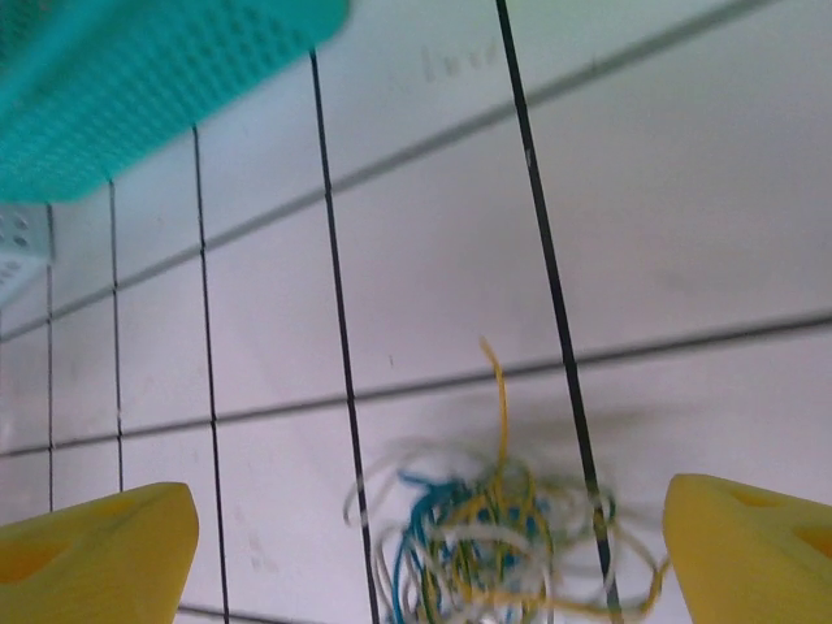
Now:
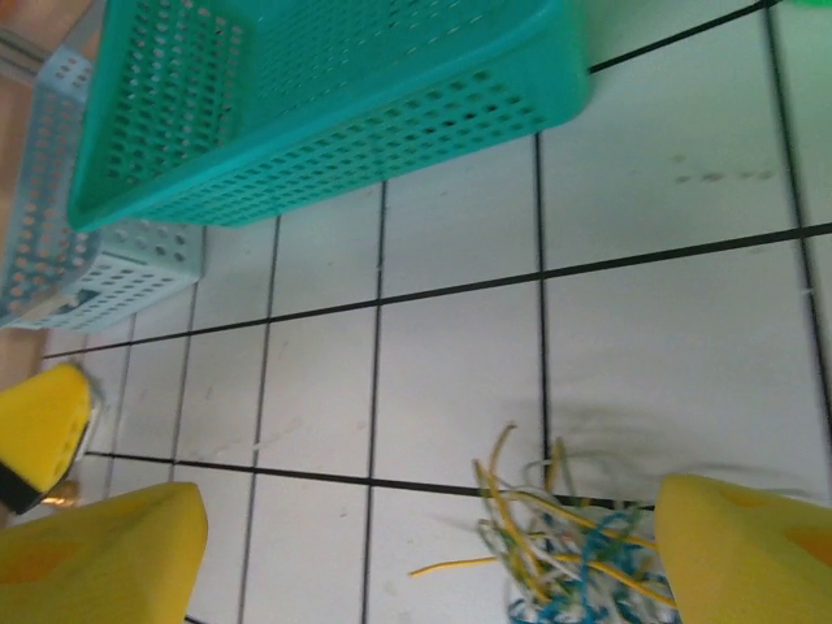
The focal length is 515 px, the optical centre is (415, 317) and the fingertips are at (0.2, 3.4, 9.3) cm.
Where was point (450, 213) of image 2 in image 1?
[251, 147]
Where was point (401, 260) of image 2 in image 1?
[216, 202]
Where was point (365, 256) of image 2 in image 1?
[187, 205]
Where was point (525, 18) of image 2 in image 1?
out of view
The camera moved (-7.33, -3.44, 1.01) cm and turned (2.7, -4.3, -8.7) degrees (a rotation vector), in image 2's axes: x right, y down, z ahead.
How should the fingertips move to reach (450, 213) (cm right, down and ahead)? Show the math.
In image 1: (251, 147)
Lens distortion: small
Without the rotation = (251, 147) rotated by (-2.7, 4.3, 8.7) degrees = (319, 157)
Shift in x = 319 − 450 = -131 px
Pixels from centre = 319 − 415 = -96 px
Depth = (focal length × move right − pixels from centre × move ahead) ÷ shift = (515 × (-7.33) − (-96) × 1.01) ÷ (-131) = (-3774.95 − (-96.96)) ÷ (-131) = -3677.99 ÷ (-131) = 28.1 cm
Right of the camera = (x − centre x) × depth ÷ focal length = (450 − 415) × 28.1 ÷ 515 = 1.9 cm
Down from the camera = (y − centre y) × depth ÷ focal length = (213 − 317) × 28.1 ÷ 515 = -5.7 cm
From the fingertips = (right, down, depth) − fingertips = (1.9, -5.7, 28.1) − (0.2, 3.4, 9.3) = (1.7, -9.1, 18.8) cm
Between the fingers? no
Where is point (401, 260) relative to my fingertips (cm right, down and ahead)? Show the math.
In image 1: (216, 202)
Lens distortion: small
Without the rotation = (216, 202) rotated by (-2.7, 4.3, 8.7) degrees = (278, 205)
Shift in x = 278 − 401 = -123 px
Pixels from centre = 278 − 415 = -137 px
Depth = (focal length × move right − pixels from centre × move ahead) ÷ shift = (515 × (-7.33) − (-137) × 1.01) ÷ (-123) = (-3774.95 − (-138.37)) ÷ (-123) = -3636.58 ÷ (-123) = 29.6 cm
Right of the camera = (x − centre x) × depth ÷ focal length = (401 − 415) × 29.6 ÷ 515 = -0.8 cm
Down from the camera = (y − centre y) × depth ÷ focal length = (260 − 317) × 29.6 ÷ 515 = -3.3 cm
From the fingertips = (right, down, depth) − fingertips = (-0.8, -3.3, 29.6) − (0.2, 3.4, 9.3) = (-1.0, -6.7, 20.3) cm
Between the fingers? no
